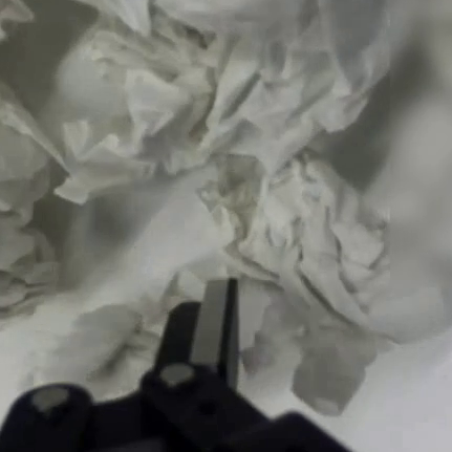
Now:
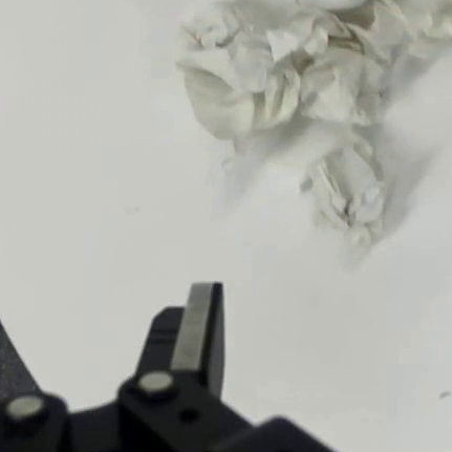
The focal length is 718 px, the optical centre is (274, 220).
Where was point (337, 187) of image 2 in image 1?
hidden
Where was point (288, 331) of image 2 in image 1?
out of view
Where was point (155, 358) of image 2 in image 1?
on the gripper
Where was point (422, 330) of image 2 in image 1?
out of view
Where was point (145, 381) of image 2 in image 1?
on the gripper
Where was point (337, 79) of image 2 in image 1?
out of view
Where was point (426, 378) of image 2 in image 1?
out of view
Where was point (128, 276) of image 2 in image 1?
out of view
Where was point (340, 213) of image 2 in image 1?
out of view
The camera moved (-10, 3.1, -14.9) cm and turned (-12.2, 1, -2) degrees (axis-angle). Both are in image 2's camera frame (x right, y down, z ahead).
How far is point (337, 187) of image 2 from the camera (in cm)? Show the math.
Same point in image 1: hidden, so can't triangulate
Depth by eye ≈ 34.0 cm
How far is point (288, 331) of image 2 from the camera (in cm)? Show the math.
Same point in image 1: out of view, so can't triangulate
Depth by eye ≈ 39.8 cm
